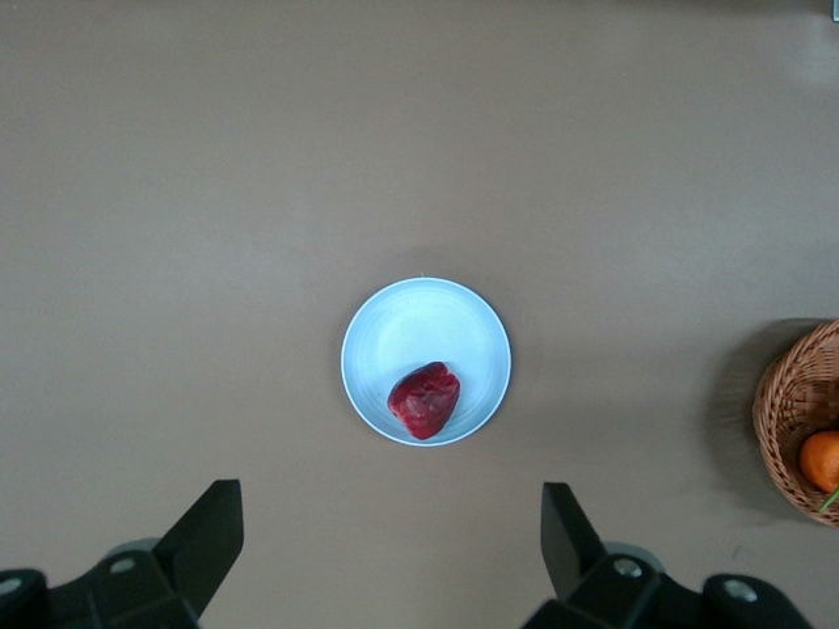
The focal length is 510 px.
Is the blue plate small enough across to fit a 5.7 in opening? no
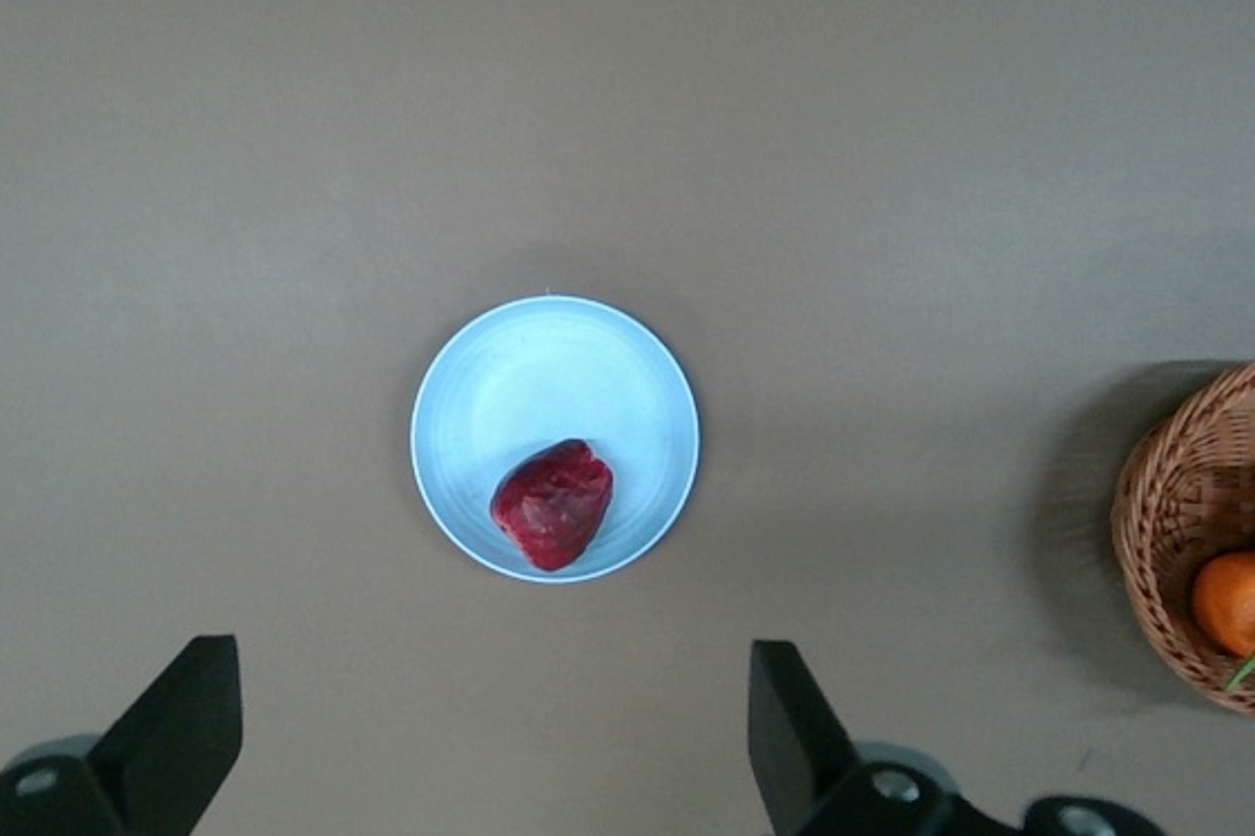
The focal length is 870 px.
Is the apple small enough across to fit a 1 in opening? no
